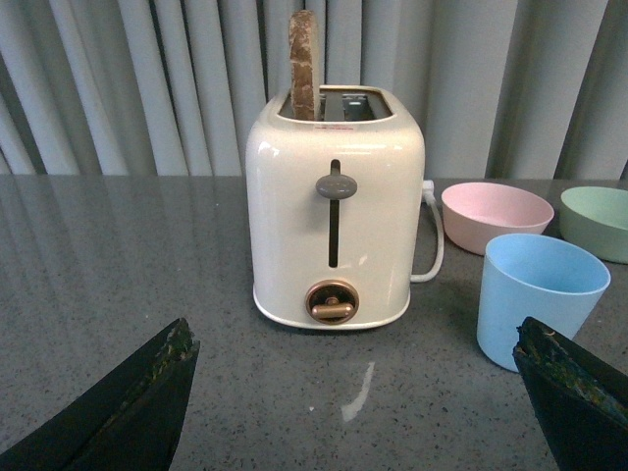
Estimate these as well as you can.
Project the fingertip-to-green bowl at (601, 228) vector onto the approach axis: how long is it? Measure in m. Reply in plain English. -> Close to 0.276 m.
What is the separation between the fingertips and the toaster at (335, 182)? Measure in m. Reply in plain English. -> Roughly 0.139 m.
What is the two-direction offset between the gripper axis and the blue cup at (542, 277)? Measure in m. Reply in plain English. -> The gripper should go 0.166 m right and 0.104 m down.
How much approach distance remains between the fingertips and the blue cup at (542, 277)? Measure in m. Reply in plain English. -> Something like 0.167 m.
